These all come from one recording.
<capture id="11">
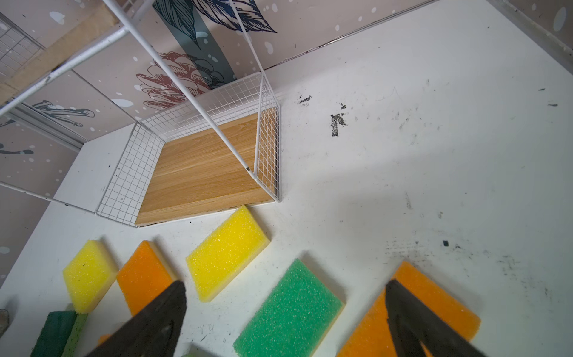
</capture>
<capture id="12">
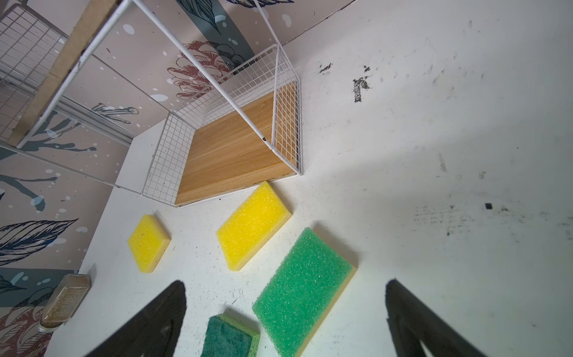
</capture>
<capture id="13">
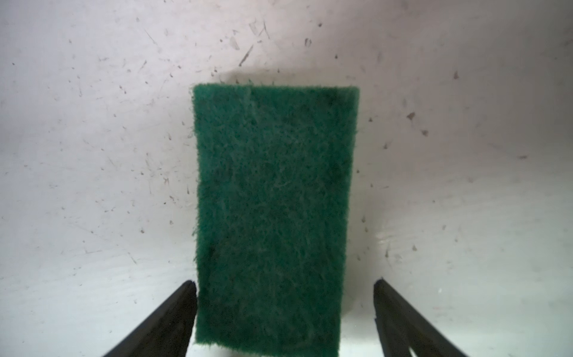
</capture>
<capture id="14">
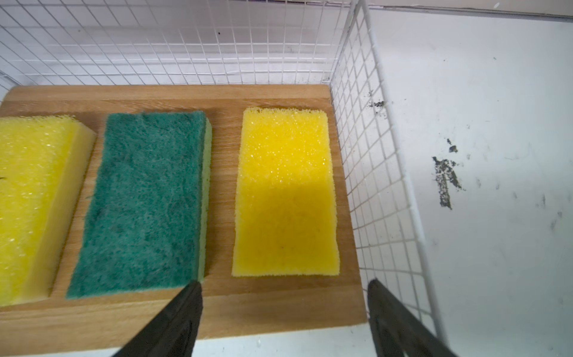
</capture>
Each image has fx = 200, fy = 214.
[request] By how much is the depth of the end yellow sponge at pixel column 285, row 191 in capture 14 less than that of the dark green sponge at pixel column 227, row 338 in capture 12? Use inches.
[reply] 4.1 inches
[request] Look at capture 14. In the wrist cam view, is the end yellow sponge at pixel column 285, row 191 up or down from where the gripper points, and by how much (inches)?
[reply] 0.6 inches up
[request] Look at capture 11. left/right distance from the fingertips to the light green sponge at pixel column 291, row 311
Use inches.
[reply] 0.3 inches to the right
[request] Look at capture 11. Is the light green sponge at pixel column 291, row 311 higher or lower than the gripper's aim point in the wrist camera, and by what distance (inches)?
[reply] 5.4 inches down
